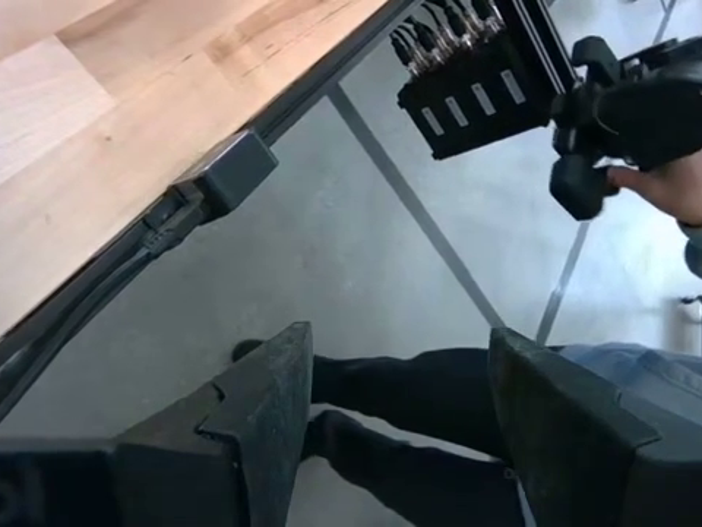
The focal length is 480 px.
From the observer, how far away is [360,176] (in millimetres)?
1549

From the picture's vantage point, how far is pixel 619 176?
1.212ft

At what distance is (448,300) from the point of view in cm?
175.6

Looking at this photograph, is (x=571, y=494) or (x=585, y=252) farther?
(x=585, y=252)

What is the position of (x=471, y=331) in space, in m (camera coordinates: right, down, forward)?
(0.470, 0.265, 1.827)

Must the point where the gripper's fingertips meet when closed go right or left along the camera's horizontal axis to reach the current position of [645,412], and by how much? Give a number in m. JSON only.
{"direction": "right", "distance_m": 0.029}

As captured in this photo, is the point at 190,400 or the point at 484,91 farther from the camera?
the point at 484,91

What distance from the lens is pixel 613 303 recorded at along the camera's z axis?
2.714m

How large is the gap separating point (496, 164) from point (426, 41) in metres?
1.541

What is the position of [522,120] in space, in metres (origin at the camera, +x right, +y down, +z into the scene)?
(0.222, -0.184, 0.604)

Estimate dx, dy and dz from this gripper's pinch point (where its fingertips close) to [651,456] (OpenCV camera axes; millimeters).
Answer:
(23, 4, -53)

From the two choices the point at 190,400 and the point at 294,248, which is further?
the point at 294,248

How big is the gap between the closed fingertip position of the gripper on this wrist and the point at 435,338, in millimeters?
1620

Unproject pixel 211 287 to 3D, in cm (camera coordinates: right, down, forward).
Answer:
(-34.8, 6.0, 119.1)

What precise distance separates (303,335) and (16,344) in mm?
200

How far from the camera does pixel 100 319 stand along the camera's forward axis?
1037 millimetres

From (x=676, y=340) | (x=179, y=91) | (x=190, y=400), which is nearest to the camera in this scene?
(x=190, y=400)

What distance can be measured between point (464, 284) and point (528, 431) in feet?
5.861

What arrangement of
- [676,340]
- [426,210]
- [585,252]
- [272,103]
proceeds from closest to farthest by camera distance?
[272,103] < [426,210] < [585,252] < [676,340]

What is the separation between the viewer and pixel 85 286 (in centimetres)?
24.8

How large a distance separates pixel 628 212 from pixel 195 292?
288.9cm

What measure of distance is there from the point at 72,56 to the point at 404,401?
0.711 meters

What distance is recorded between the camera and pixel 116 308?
1060 millimetres

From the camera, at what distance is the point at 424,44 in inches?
25.37

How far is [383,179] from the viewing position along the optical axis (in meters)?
1.617

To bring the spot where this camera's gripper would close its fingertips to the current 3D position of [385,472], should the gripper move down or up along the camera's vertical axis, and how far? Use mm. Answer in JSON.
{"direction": "down", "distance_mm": 355}

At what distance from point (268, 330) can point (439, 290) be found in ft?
2.351
